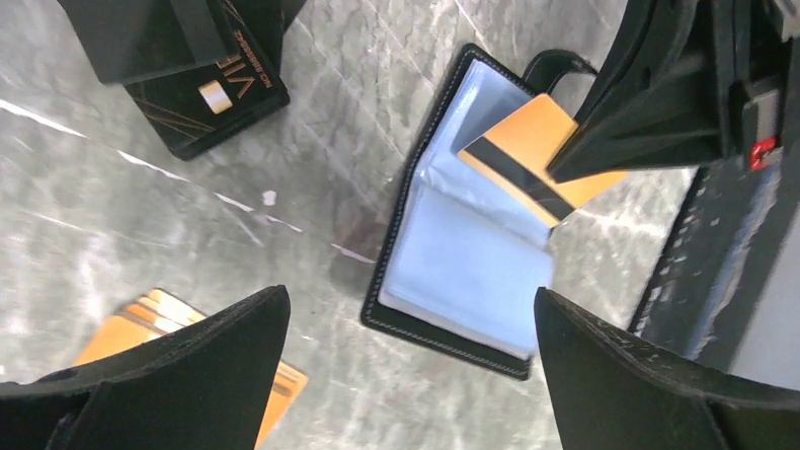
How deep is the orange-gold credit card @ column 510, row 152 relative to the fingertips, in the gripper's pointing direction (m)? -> 0.097 m.
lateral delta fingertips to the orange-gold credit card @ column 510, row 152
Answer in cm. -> Right: 4.7 cm.
